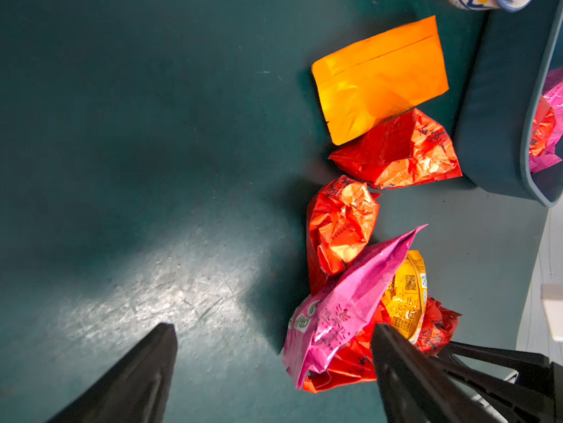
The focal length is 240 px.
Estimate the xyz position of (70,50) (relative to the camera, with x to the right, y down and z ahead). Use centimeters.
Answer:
(-9.3, -6.6, 10.0)

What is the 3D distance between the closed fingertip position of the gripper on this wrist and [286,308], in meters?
0.091

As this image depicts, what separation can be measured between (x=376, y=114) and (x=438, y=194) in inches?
6.05

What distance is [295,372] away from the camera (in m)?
0.154

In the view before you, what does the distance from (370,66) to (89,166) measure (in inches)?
7.07

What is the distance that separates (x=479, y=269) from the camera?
0.356 m

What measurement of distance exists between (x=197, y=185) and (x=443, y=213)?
0.279 m

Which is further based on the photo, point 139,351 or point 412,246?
point 412,246

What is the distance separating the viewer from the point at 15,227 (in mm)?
100

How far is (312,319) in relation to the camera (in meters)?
0.155

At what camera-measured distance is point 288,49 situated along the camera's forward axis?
15.1 centimetres

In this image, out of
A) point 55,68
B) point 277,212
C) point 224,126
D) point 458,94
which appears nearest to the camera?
point 55,68

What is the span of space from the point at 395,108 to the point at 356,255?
0.105 meters

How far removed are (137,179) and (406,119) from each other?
0.167 metres

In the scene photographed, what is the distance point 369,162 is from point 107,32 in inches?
6.25

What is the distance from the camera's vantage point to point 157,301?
136mm

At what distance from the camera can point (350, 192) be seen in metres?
0.157

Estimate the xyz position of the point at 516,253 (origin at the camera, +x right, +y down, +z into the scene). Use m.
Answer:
(0.415, 0.070, 0.428)

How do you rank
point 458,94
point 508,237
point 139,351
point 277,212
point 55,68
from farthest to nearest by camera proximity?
1. point 508,237
2. point 458,94
3. point 277,212
4. point 55,68
5. point 139,351

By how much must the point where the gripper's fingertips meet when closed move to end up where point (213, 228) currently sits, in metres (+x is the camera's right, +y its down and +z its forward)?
(-0.040, -0.039, 0.049)

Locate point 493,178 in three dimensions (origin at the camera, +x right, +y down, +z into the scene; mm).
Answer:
(207, -31, 235)

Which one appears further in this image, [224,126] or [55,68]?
[224,126]

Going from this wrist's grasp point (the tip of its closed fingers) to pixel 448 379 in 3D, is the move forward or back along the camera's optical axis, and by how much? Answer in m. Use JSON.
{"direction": "back", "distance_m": 0.025}

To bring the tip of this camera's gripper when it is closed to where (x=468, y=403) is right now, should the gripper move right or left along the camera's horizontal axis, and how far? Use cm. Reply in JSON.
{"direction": "right", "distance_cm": 5.1}

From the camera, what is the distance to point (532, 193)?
22.5 centimetres

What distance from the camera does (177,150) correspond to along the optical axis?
0.128 m

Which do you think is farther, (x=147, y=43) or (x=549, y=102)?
(x=549, y=102)
